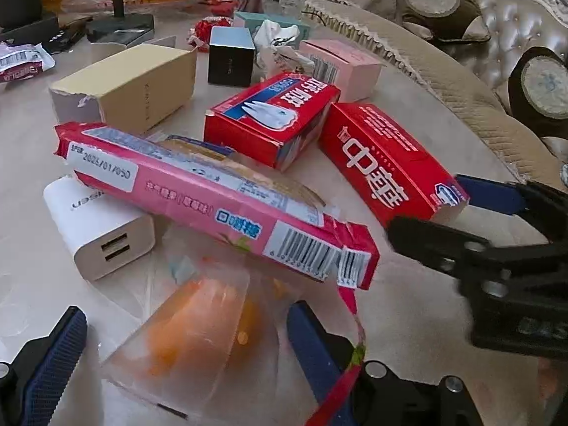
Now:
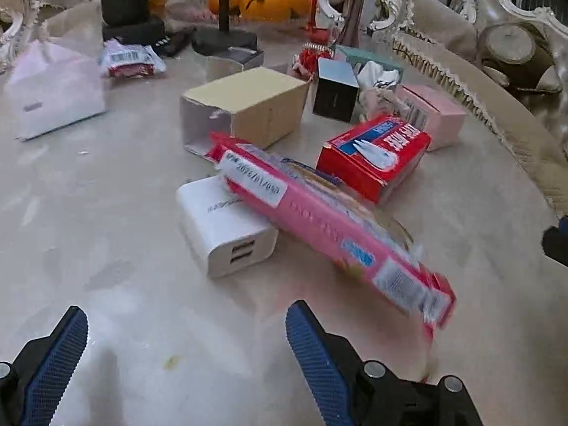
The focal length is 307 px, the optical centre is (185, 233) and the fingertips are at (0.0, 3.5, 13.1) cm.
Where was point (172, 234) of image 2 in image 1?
[55, 240]
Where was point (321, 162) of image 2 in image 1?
[207, 133]
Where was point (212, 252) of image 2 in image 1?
[76, 253]
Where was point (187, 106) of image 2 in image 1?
[56, 98]
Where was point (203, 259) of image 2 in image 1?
[74, 262]
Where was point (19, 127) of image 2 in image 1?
out of view
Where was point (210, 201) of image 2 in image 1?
[74, 198]
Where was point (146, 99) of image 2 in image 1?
[36, 99]
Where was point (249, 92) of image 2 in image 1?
[122, 72]
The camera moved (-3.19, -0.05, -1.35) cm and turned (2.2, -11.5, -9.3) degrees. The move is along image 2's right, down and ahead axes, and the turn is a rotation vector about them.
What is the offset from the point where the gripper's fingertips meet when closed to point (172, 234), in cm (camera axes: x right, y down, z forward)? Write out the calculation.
In image 1: (55, 240)
Lens distortion: too large to triangulate
Depth ~ 17.3 cm
Right of the camera = (x - centre x) * depth / focal length = (172 - 185) * 17.3 / 307 = -0.7 cm
Down from the camera = (y - centre y) * depth / focal length = (234 - 233) * 17.3 / 307 = 0.1 cm
From the fingertips = (right, down, depth) - fingertips = (-0.7, 0.1, 17.3) - (0.0, 3.5, 13.1) = (-0.7, -3.4, 4.2) cm
Would the fingertips close on that exact spot? no
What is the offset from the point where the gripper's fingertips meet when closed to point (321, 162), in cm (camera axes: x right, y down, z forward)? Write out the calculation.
In image 1: (207, 133)
Lens distortion: too large to triangulate
Depth ~ 17.8 cm
Right of the camera ~ 8.6 cm
Down from the camera ~ -4.5 cm
From the fingertips = (right, down, depth) - fingertips = (8.6, -4.5, 17.8) - (0.0, 3.5, 13.1) = (8.6, -8.0, 4.7) cm
Would the fingertips close on that exact spot? no
